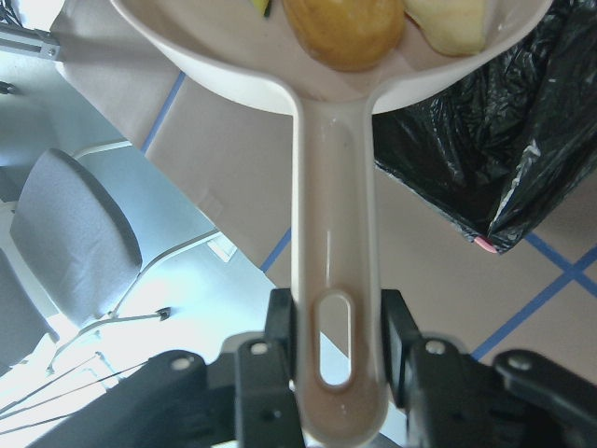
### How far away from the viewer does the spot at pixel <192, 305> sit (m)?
It's 1.608 metres away.

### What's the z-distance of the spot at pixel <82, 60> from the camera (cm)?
It's roughly 64.6 centimetres from the lens.

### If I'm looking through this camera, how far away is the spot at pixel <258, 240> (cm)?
Roughly 53.3 centimetres from the viewpoint.

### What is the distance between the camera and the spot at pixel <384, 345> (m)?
About 0.139 metres from the camera.

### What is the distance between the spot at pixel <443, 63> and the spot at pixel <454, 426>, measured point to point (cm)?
18.5 centimetres

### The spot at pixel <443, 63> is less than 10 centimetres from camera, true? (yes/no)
No.

